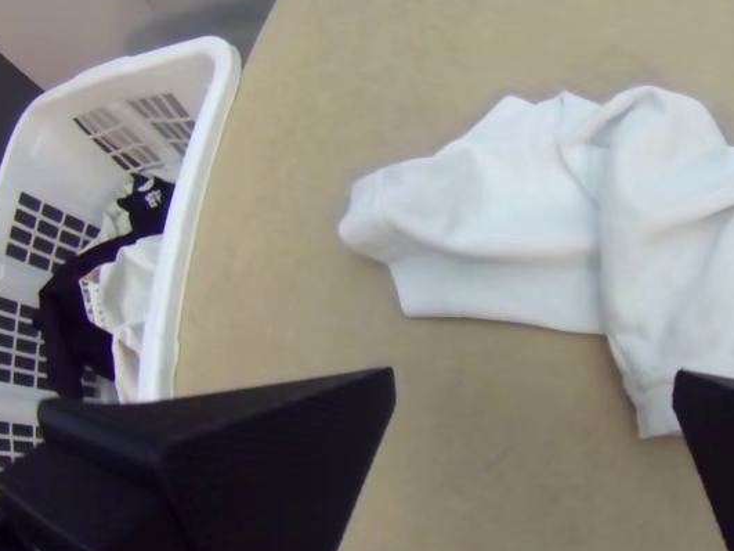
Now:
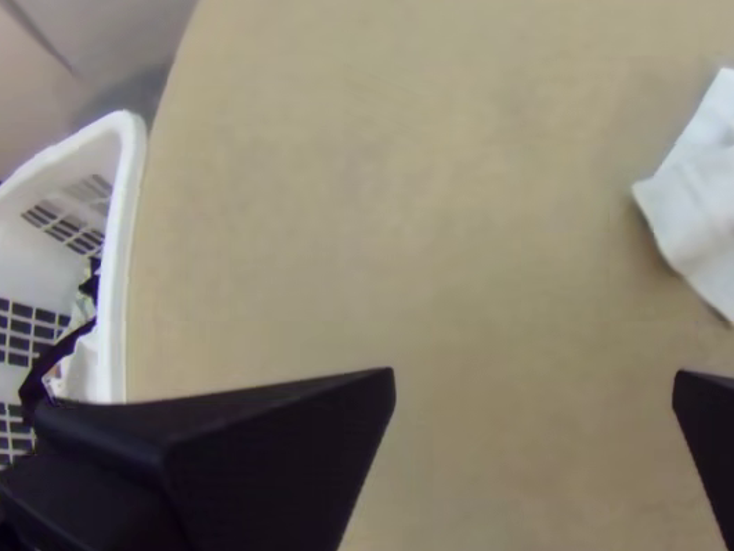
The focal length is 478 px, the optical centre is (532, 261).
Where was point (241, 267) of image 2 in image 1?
[329, 207]
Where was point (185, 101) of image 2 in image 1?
[286, 42]
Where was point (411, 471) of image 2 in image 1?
[466, 414]
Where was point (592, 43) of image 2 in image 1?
[676, 75]
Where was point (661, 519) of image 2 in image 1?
[672, 489]
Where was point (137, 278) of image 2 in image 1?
[212, 198]
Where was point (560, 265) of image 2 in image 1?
hidden
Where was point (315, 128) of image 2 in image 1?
[420, 96]
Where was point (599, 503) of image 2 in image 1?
[624, 466]
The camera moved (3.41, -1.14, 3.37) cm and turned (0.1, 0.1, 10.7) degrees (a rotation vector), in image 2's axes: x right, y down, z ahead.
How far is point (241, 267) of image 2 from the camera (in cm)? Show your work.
Same point in image 1: (329, 207)
Lens distortion: too large to triangulate
Depth ≈ 21.6 cm
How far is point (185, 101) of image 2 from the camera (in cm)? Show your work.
Same point in image 1: (286, 42)
Lens distortion: too large to triangulate
Depth ≈ 25.1 cm
